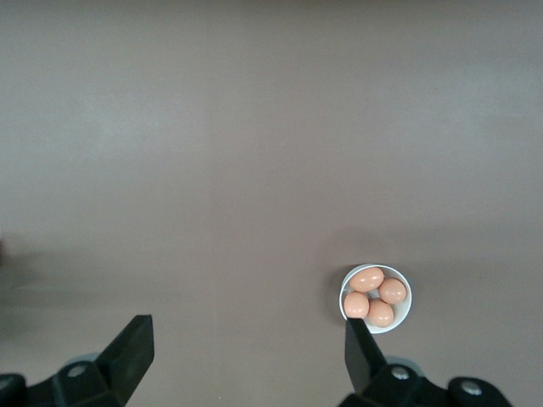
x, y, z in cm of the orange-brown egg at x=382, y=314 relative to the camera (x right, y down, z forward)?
(17.8, 17.9, 53.5)
